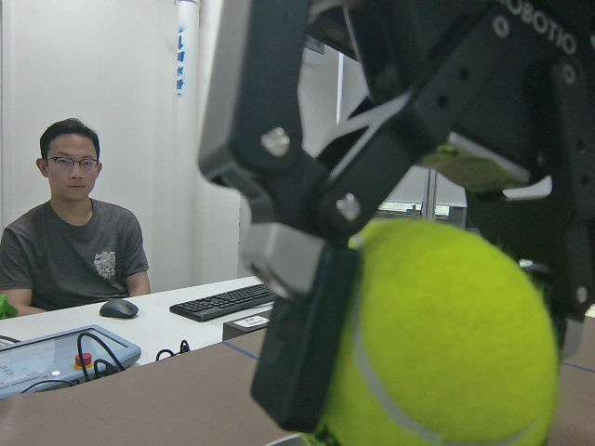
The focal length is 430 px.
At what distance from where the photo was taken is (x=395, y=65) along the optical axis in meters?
0.106

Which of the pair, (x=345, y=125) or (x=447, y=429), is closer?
(x=447, y=429)

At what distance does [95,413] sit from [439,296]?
564mm

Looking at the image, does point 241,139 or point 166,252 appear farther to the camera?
point 166,252

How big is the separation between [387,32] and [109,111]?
2690 millimetres

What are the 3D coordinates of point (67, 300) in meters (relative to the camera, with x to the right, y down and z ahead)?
(-0.786, 0.259, 1.471)

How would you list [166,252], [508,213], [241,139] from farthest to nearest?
1. [166,252]
2. [508,213]
3. [241,139]

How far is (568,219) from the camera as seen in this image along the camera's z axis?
0.122 metres

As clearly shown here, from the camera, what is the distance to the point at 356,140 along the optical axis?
10.8cm

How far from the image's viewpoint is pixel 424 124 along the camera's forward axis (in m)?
0.098

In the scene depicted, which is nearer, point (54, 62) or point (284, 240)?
point (284, 240)

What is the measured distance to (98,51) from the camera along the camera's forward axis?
239.7 centimetres

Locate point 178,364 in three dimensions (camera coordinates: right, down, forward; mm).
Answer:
(-189, 221, 681)

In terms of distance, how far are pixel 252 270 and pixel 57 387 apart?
806 millimetres

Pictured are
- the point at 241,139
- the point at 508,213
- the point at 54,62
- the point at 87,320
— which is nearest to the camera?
the point at 241,139

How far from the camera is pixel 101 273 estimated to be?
1.549 m

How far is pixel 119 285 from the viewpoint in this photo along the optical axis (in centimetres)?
161.1

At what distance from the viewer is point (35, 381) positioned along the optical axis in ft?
2.448

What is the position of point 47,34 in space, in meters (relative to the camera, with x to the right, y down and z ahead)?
(-1.281, -0.976, 2.203)

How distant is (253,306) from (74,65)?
1820 millimetres

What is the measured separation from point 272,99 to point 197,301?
1.281m

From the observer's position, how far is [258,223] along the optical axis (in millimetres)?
95
